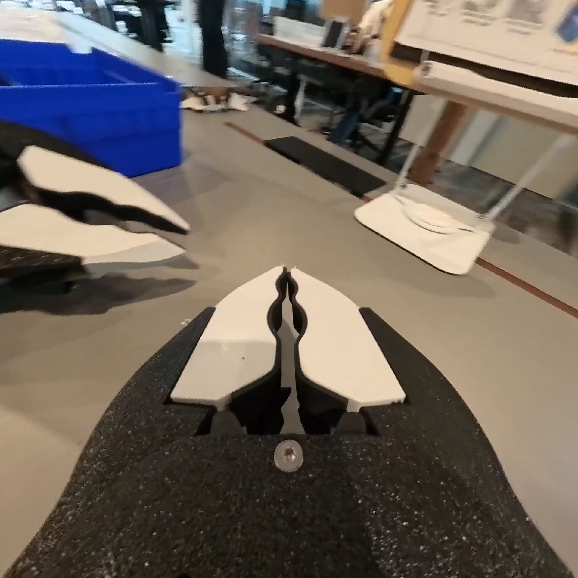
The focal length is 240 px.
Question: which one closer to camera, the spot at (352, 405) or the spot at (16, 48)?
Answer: the spot at (352, 405)

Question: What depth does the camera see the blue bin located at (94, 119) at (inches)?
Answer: 10.3 inches

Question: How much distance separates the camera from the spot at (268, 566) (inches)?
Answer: 1.4 inches

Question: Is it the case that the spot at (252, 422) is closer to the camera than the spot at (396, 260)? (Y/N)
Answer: Y

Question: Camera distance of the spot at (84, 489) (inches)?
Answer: 1.9 inches

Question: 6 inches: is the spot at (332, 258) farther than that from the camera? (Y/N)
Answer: Y

